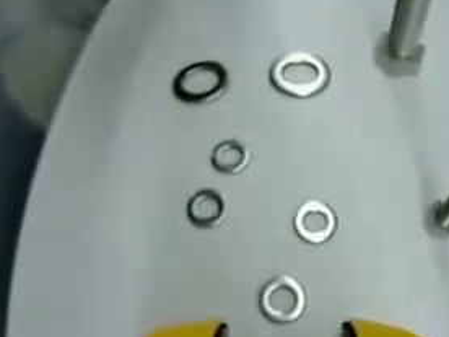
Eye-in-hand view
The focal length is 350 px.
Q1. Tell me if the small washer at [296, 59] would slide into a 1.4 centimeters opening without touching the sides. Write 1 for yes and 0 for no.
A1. 0

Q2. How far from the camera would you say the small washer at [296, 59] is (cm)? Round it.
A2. Estimated at 20 centimeters.

